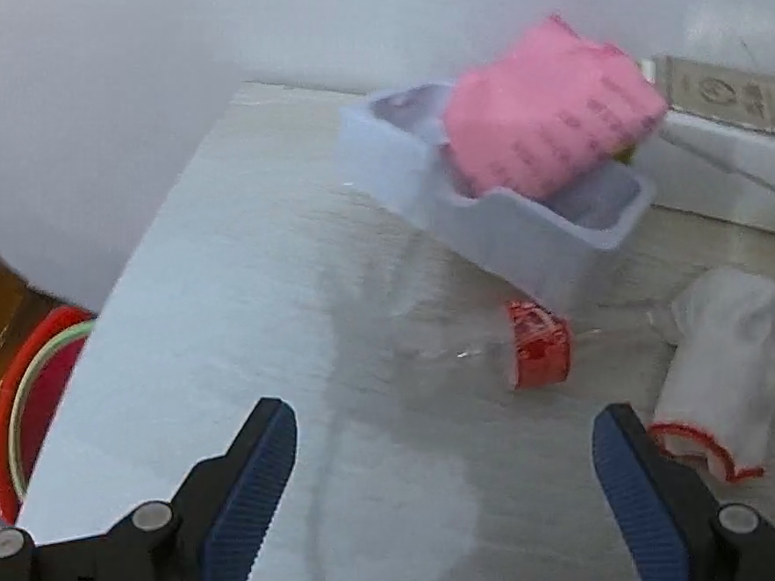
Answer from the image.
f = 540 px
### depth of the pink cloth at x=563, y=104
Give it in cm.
Approximately 18.2 cm

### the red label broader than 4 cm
No

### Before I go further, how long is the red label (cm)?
Approximately 2.6 cm

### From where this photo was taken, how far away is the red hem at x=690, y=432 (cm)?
Approximately 15.2 cm

